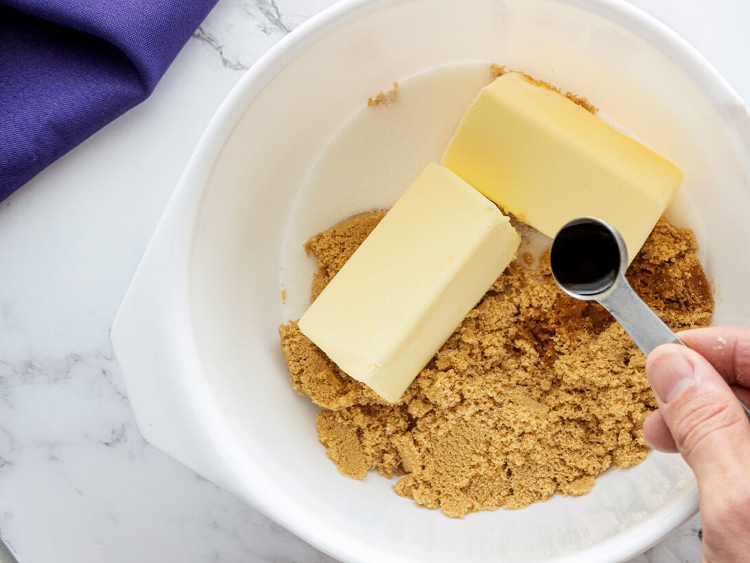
In reality, the second stick of butter located at column 410, row 282 is 4.5 cm wide.
From one end to the other, the second stick of butter located at column 410, row 282 is roughly 7.9 cm.
The estimate for the length of the stick of butter located at column 558, row 161 is 8.1 cm.
The second stick of butter located at column 410, row 282 has a depth from the camera of 32.0 cm.
For the stick of butter located at column 558, row 161 versus the metal measuring spoon, closer to the camera is the metal measuring spoon.
